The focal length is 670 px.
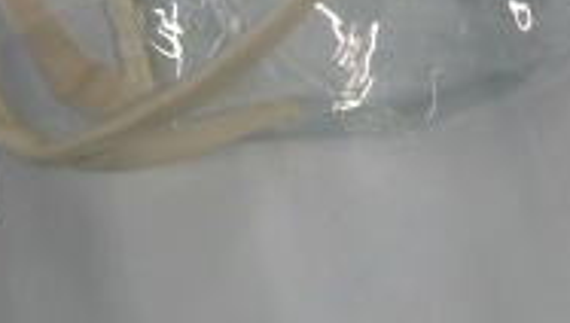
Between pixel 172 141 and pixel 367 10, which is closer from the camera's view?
pixel 172 141

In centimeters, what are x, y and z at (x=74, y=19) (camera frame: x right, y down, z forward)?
(-9.9, -6.7, 30.3)

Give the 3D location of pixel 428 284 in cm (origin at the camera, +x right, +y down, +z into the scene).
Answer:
(6.0, 5.1, 29.1)

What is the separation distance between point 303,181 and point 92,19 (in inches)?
4.86

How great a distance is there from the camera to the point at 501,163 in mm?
302

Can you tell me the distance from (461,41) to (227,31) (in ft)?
0.364

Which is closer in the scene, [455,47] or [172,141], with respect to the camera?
[172,141]

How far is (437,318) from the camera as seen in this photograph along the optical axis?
0.288 metres

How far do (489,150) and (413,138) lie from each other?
0.035 metres

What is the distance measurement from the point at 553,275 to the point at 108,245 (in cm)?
19.0

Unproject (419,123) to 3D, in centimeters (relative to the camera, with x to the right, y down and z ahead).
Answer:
(6.1, -1.8, 30.3)

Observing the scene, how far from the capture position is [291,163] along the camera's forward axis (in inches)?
11.69

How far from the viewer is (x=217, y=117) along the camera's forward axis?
285mm

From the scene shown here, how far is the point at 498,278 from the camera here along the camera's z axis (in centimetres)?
29.3

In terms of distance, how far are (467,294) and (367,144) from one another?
0.075m

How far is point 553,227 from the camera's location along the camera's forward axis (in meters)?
0.298

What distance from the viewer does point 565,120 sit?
0.308 meters

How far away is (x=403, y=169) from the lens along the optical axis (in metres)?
0.299

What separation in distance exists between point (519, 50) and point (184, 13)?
6.29 inches

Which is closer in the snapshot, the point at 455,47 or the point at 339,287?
the point at 339,287

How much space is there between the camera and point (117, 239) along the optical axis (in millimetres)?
286
